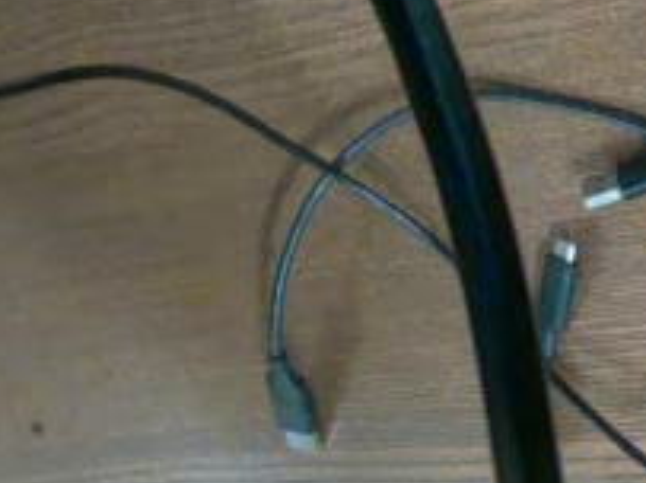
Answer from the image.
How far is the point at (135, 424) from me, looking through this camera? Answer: approx. 448 millimeters
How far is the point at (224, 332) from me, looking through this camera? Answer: approx. 416 millimeters
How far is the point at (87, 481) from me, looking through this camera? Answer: approx. 467 millimeters
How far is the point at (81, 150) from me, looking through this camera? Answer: approx. 439 millimeters
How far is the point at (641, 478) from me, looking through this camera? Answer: approx. 333 millimeters
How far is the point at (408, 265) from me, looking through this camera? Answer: approx. 367 millimeters
